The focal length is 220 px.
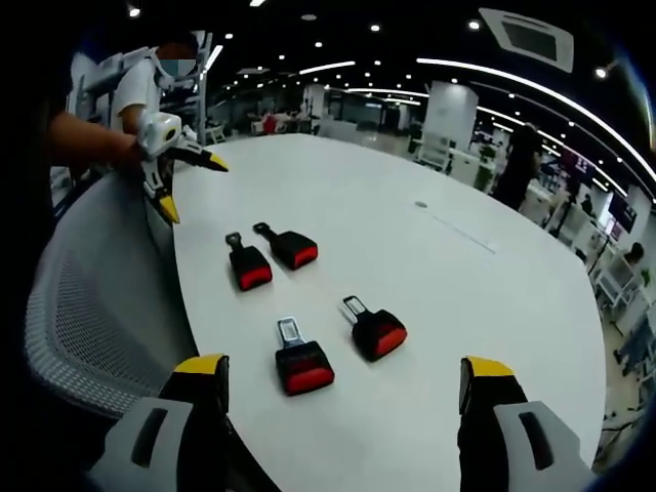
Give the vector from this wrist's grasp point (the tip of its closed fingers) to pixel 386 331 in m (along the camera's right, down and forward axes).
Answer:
(0.053, 0.024, 0.097)

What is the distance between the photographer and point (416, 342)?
0.247 meters

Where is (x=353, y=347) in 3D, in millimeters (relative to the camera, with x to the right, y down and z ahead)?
(22, 111, 238)

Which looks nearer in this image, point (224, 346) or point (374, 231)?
point (224, 346)

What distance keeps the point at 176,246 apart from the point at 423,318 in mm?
458

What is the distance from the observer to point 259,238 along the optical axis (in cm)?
39.6

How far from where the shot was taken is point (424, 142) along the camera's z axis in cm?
288.6

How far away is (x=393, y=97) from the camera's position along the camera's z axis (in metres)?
4.506

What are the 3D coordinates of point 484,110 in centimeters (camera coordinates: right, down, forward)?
(356.5, -340.5, 338.6)

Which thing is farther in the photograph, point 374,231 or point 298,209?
point 298,209

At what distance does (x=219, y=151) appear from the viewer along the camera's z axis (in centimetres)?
112.1

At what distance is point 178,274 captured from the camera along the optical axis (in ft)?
0.971

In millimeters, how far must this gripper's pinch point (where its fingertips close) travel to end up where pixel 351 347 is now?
124

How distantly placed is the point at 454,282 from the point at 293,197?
17.23 inches

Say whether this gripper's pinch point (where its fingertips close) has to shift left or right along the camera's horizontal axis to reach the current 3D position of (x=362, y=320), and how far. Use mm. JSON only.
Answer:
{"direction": "right", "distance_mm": 29}

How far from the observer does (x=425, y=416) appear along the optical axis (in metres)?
0.168

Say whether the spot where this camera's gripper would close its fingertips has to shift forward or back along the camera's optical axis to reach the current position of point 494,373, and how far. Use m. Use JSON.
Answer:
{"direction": "back", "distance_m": 0.055}

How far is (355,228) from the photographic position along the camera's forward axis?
456 mm

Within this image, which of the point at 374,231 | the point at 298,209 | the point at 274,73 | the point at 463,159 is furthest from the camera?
the point at 274,73

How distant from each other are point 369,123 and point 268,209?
586.4 cm

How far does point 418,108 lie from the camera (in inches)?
167.23

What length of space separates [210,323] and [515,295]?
1.770 ft

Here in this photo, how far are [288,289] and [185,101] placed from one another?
7.819 feet

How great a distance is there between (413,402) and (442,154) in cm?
342.4

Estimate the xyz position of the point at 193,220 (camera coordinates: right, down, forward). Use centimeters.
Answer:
(-33.2, -7.6, 43.1)

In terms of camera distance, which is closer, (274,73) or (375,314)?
(375,314)

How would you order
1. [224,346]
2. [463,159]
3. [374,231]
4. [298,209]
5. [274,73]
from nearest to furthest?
[224,346] → [374,231] → [298,209] → [463,159] → [274,73]
